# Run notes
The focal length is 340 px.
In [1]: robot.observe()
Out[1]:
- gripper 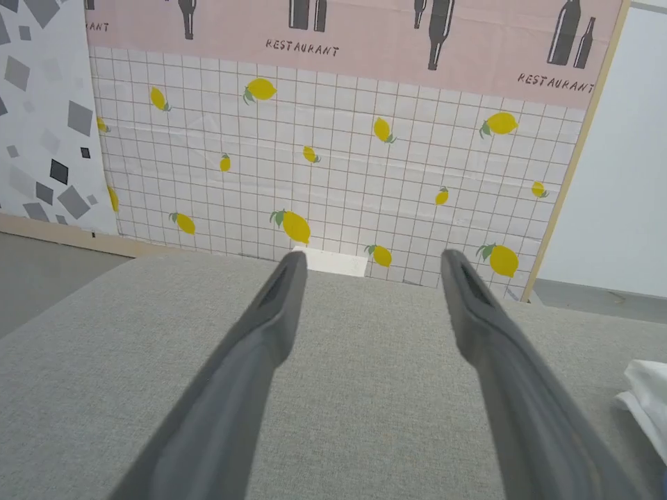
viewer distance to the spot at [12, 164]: 113.3 centimeters
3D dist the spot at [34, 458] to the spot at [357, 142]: 81.5 centimeters
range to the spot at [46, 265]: 113.1 centimeters
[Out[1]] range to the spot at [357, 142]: 88.0 centimeters
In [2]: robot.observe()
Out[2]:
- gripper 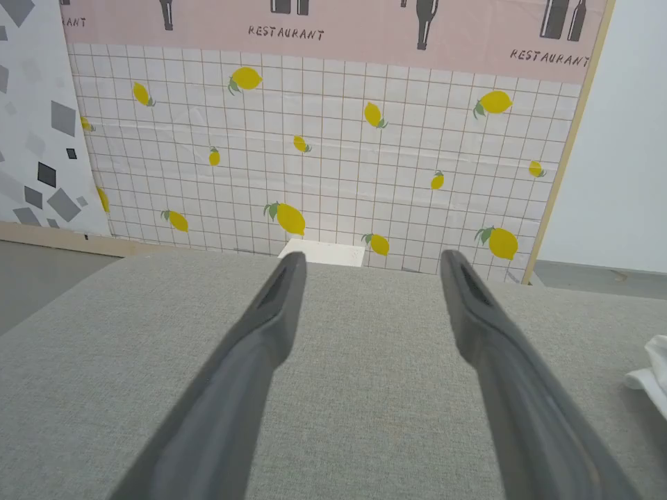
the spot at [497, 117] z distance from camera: 78.1 centimeters
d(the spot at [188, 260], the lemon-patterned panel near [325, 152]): 52.2 centimeters
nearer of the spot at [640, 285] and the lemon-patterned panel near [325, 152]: The lemon-patterned panel near [325, 152]
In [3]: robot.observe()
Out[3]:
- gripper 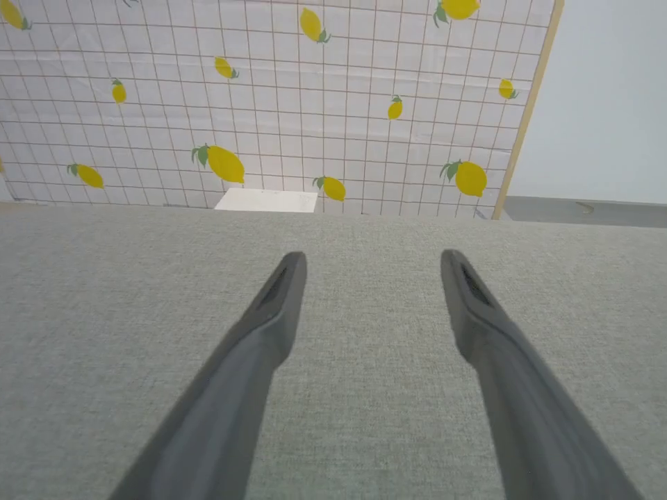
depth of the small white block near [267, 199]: 84.1 centimeters
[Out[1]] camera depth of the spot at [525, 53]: 72.4 centimeters
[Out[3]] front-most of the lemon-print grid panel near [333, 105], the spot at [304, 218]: The spot at [304, 218]
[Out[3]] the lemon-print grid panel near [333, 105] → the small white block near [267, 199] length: 27.1 centimeters
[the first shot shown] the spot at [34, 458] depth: 23.2 centimeters
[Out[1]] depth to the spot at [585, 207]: 99.4 centimeters
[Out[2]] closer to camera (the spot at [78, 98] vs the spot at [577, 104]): The spot at [577, 104]
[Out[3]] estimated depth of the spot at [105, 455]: 15.4 centimeters
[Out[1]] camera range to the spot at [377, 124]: 85.1 centimeters
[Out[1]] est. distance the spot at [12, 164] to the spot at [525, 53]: 154.5 centimeters
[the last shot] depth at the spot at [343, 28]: 66.1 centimeters
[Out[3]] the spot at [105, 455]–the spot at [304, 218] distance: 23.5 centimeters
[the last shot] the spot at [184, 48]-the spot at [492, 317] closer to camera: The spot at [492, 317]
